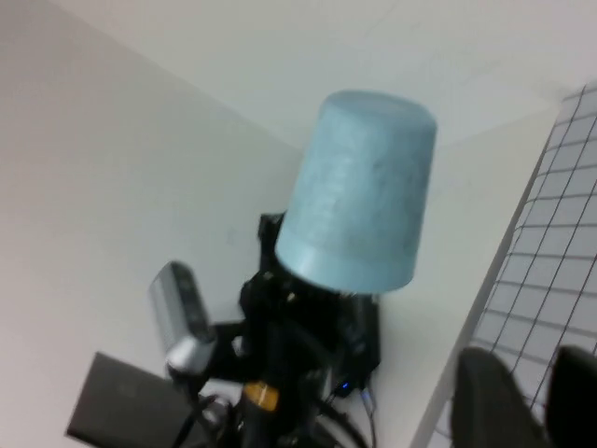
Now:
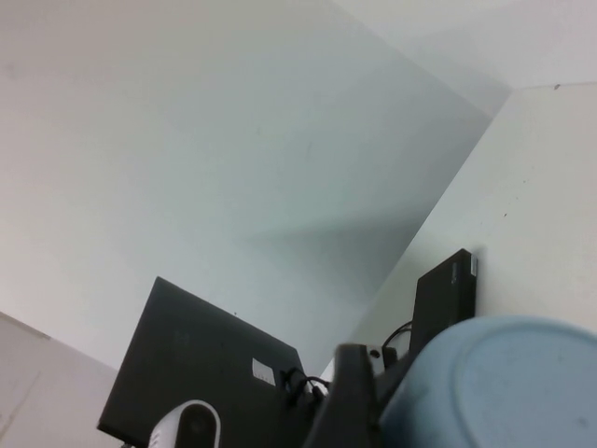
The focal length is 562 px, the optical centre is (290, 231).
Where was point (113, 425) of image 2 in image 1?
[80, 425]
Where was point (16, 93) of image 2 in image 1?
out of view
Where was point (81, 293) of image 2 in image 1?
[25, 362]
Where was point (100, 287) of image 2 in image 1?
[43, 355]
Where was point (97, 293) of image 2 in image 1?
[41, 360]
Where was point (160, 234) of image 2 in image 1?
[100, 298]
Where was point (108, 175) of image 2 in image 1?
[51, 247]
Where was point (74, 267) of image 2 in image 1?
[18, 337]
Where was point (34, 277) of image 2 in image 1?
out of view
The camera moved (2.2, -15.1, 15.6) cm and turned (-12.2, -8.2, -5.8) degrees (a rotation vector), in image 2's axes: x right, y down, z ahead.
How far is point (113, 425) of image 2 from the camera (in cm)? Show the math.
Match in image 1: (80, 425)
Lens distortion: small
With the camera's turn undone = (80, 425) rotated by (12.2, 8.2, 5.8) degrees = (164, 277)
Disparity in y = 277 - 425 = -148 px
Pixels from centre = 277 - 231 = 46 px
Depth = (focal length · move down - pixels from centre · move ahead) / disparity = (562 · (-15.1) - 46 · 15.6) / (-148) = (-8486.2 - 717.6) / (-148) = -9203.8 / (-148) = 62.2 cm
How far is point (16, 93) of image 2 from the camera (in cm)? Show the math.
Match in image 1: out of view, so can't triangulate
Depth by eye ≈ 92.5 cm
